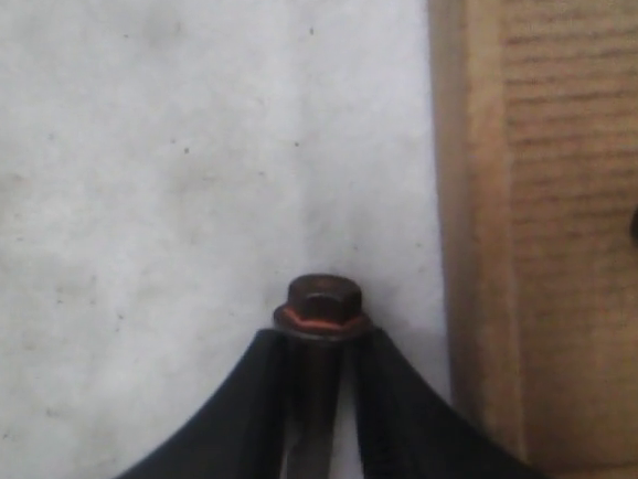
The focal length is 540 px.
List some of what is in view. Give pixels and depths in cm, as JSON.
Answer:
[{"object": "box wall", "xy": [469, 197], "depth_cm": 8.2}, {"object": "rusty bolt", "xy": [320, 305], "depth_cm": 10.6}]

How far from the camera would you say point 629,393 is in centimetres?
12.4

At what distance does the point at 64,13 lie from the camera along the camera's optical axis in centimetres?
11.0

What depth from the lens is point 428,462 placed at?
2.74 inches

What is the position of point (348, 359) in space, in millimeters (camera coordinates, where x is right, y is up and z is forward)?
(7, -27, 122)

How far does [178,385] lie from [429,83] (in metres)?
0.087

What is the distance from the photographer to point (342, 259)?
119 millimetres

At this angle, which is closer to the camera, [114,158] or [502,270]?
[502,270]

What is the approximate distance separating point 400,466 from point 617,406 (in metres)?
0.075

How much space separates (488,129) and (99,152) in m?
0.081

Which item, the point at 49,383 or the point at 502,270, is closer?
the point at 502,270

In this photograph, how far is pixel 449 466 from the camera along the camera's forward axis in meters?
0.069

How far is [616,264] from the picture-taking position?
119mm

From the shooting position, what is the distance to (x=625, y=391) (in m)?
0.124

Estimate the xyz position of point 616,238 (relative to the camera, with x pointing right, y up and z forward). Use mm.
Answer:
(65, 0, 118)

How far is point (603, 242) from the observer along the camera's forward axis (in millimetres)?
118
